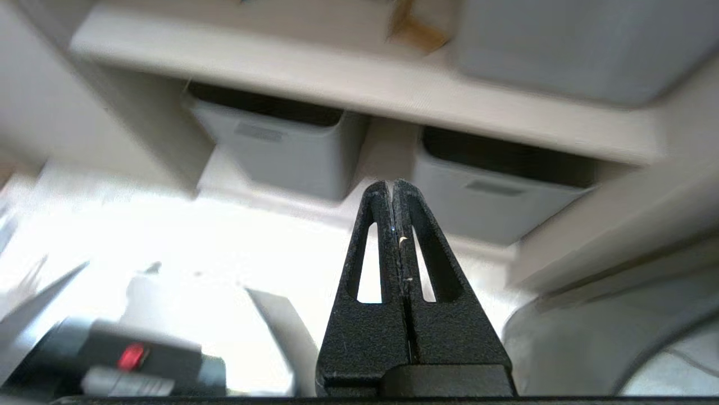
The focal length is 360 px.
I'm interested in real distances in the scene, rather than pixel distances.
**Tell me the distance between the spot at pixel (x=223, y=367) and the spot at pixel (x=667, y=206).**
I'd say 564 mm.

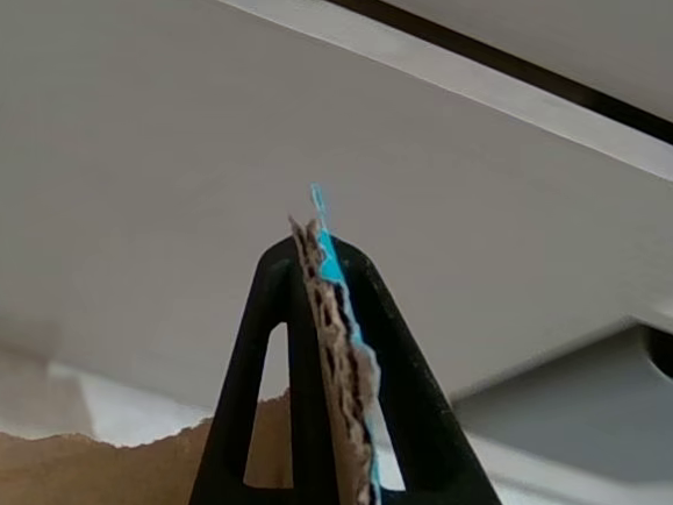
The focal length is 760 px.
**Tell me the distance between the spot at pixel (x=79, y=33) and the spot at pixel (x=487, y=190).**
I'd say 166 mm.

